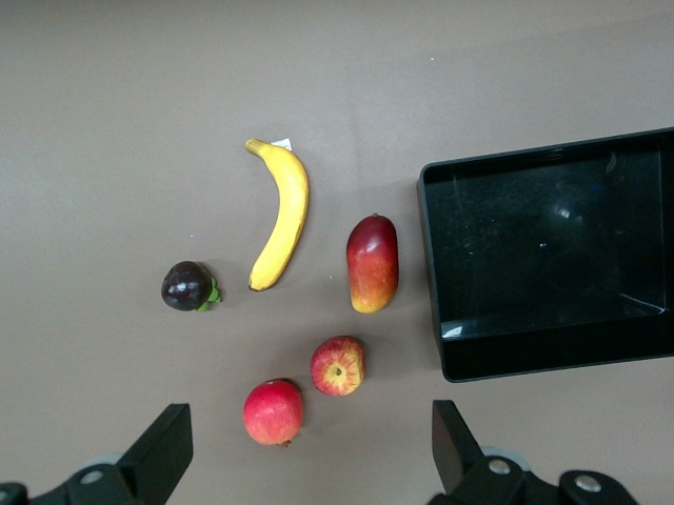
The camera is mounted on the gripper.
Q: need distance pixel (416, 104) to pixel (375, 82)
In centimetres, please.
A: roughly 5.7 centimetres
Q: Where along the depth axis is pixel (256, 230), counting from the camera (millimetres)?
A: roughly 535 millimetres
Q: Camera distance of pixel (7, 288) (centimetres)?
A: roughly 56.2 centimetres
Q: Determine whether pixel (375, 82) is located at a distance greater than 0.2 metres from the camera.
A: yes
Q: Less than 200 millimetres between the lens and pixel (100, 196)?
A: no
